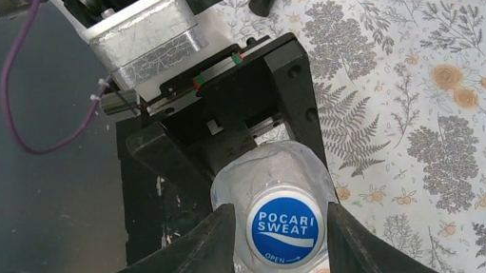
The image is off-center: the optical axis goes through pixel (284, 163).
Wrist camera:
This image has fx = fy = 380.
Give three numbers, x, y, z, in inches: the position of the blue label relative to the camera, with axes x right, y down, z forward.
=> (0.0, 1.0, 5.4)
xyz of the bottle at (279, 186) relative to the camera, in inches, axes x right, y down, z forward.
=> (-0.1, 0.4, 5.5)
